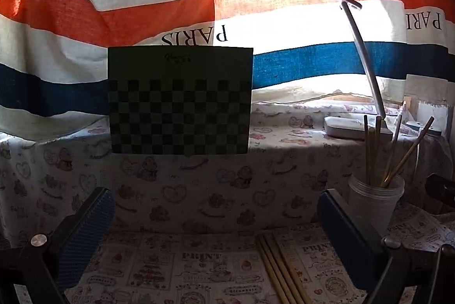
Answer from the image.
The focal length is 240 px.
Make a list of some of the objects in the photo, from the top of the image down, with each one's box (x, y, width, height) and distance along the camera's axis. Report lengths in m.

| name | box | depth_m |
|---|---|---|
| dark green checkered board | [108, 46, 144, 110] | 0.276 |
| translucent plastic cup | [349, 174, 55, 62] | 0.272 |

